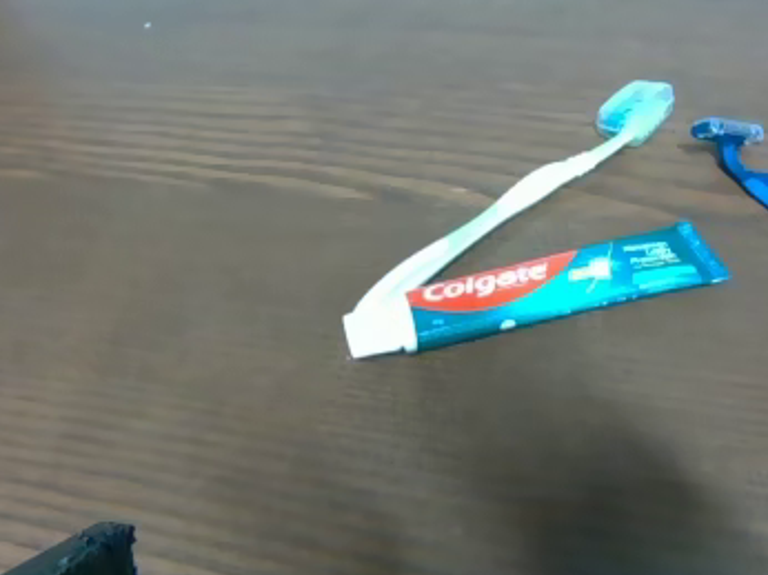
To close up the packing gap between the gripper and the toothpaste, which direction should the toothpaste be pushed, as seen from the camera, left or right? left
Which side of the toothpaste do I nudge, right or left, so it ends up closer to the middle of the image? right
